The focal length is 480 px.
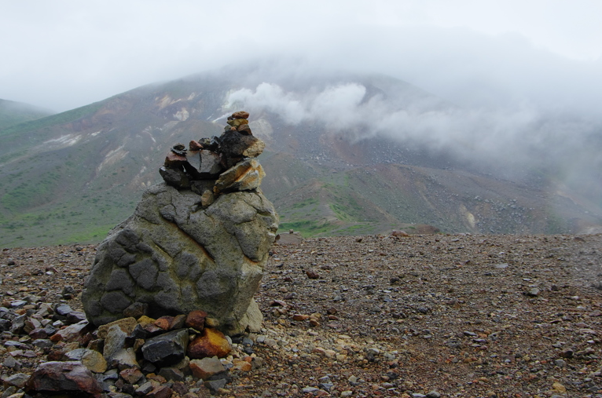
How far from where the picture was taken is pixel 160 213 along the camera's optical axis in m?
8.71

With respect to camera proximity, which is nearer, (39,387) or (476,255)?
(39,387)

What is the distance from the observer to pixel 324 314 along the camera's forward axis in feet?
32.1

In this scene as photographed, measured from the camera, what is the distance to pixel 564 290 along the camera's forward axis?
32.2 feet

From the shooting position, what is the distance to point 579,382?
20.4 feet

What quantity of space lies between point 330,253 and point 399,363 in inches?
287

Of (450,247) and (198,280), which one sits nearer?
(198,280)

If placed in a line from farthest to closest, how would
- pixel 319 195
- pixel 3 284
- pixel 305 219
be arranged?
pixel 319 195, pixel 305 219, pixel 3 284

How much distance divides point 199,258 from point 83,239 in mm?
44549

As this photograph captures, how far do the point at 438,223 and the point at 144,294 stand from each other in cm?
6410

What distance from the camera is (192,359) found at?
7.29 metres

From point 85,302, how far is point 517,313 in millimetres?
7606

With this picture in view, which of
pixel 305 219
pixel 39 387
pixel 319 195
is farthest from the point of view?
pixel 319 195

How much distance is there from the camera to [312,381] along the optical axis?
7.01m

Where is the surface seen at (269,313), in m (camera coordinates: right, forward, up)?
(-0.61, 9.69, -2.26)

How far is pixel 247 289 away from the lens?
8.22 m

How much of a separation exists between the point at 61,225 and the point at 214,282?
60392 millimetres

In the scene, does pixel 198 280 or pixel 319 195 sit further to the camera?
pixel 319 195

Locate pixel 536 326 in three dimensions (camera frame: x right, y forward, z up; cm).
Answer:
(393, 822, -212)

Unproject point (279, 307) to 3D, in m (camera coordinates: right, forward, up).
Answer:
(-0.44, 10.01, -2.21)

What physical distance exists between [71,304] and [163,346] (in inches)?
175

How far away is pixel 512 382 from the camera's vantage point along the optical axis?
6523 mm

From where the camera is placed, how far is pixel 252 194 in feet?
29.5
